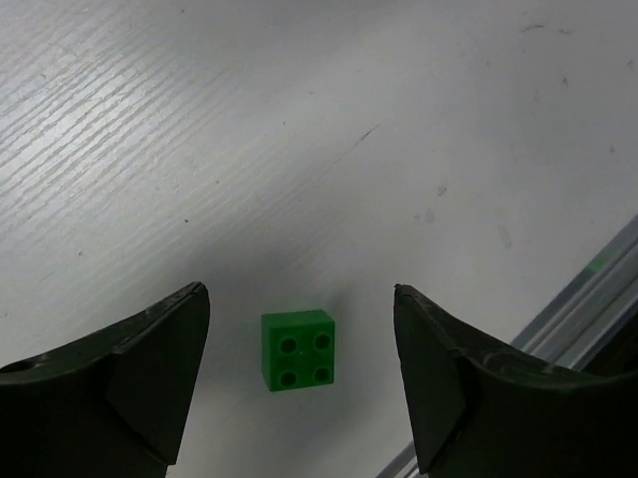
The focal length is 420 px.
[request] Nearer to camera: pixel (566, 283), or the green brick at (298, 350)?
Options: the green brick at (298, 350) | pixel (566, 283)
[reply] the green brick at (298, 350)
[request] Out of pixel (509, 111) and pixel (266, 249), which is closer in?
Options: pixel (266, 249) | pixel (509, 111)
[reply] pixel (266, 249)
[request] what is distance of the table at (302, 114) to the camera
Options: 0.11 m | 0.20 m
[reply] 0.20 m
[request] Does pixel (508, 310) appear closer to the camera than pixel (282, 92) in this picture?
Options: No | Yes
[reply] No
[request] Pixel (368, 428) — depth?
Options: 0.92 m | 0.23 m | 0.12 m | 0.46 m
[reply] 0.23 m
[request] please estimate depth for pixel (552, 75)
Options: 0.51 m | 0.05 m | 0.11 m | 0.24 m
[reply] 0.24 m
